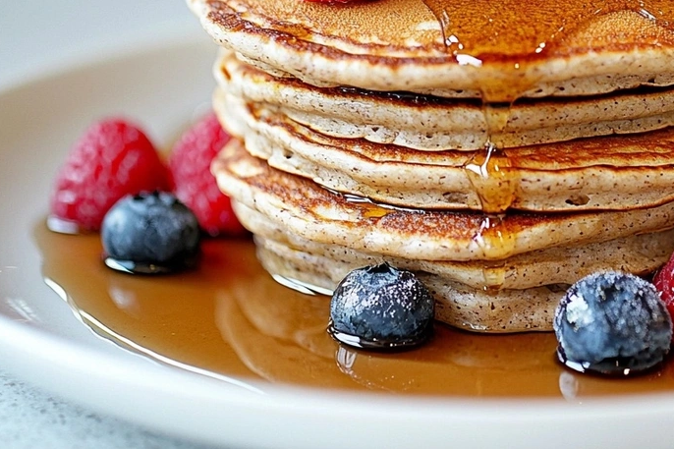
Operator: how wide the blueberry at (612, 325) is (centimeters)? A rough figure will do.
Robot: 2 cm
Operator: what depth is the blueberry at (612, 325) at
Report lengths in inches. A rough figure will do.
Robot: 12 in
